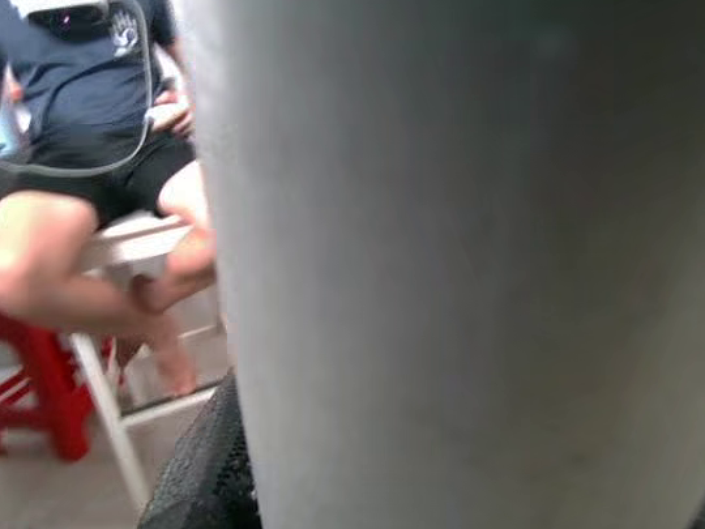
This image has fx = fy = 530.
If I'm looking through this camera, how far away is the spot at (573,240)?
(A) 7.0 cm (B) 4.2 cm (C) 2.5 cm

(B)

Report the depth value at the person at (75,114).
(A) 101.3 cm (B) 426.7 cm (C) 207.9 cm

(A)

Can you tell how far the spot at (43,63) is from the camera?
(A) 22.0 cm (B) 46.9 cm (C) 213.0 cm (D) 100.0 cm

(D)

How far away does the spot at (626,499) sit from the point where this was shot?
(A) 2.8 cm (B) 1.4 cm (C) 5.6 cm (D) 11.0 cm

(C)

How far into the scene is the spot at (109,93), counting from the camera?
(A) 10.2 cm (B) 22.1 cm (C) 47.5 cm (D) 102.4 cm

(D)

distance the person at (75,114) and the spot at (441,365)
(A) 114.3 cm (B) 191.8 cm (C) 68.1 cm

(A)

